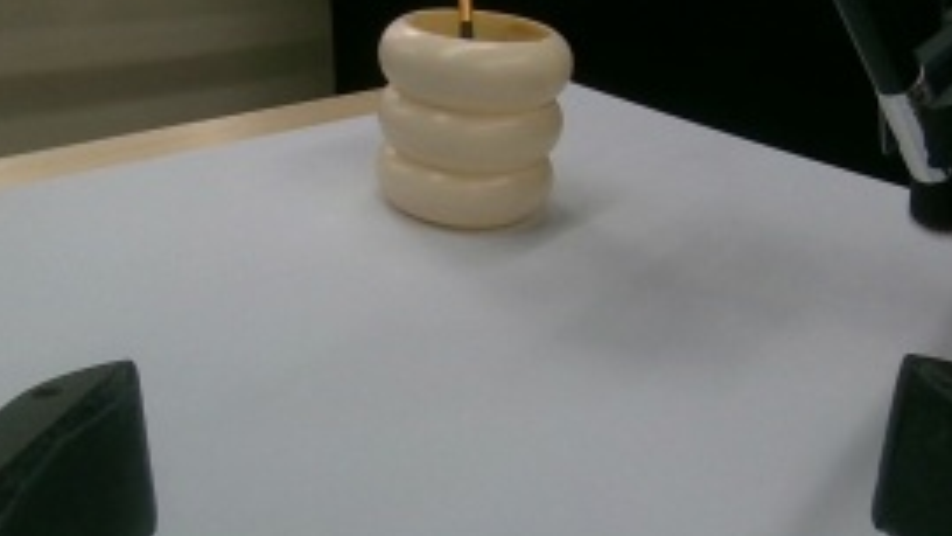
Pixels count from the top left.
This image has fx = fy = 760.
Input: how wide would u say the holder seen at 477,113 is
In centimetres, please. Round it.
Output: My estimate is 10 centimetres.
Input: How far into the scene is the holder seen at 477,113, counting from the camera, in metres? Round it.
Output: Roughly 0.38 metres.
